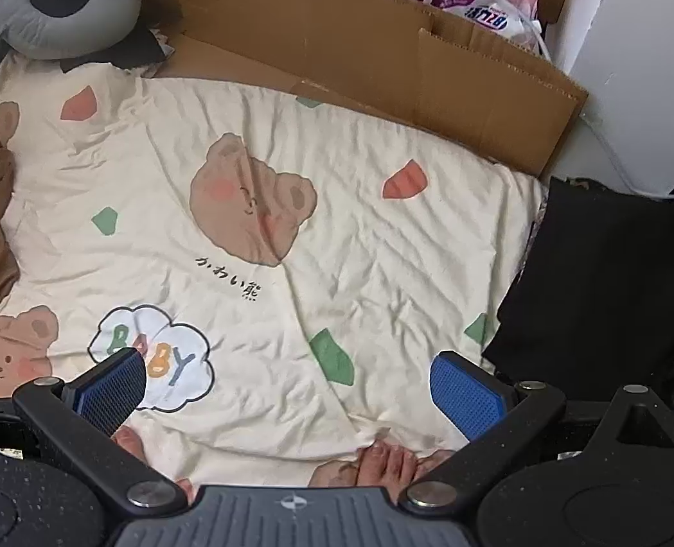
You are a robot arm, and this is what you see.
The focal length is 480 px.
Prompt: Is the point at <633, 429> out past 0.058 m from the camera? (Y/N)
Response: Y

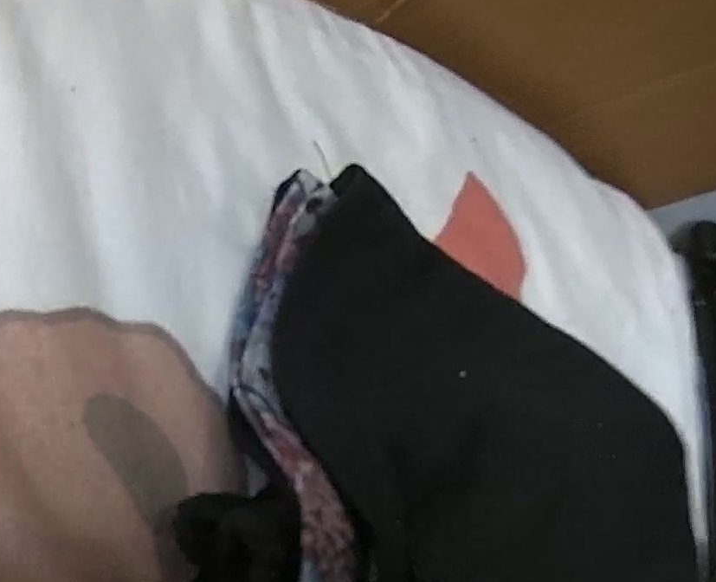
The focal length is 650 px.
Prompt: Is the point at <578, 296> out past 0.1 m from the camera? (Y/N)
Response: Y

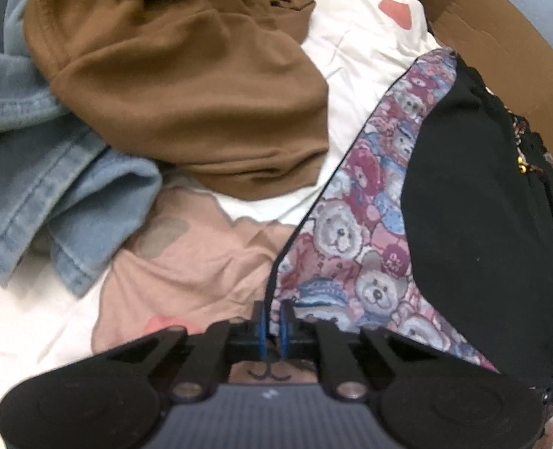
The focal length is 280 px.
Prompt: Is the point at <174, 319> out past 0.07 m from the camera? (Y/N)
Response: Y

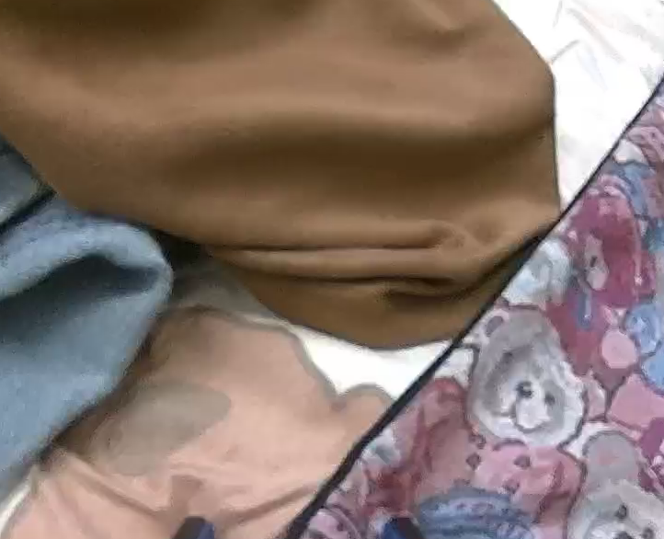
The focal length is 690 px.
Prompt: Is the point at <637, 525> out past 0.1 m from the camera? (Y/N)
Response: Y

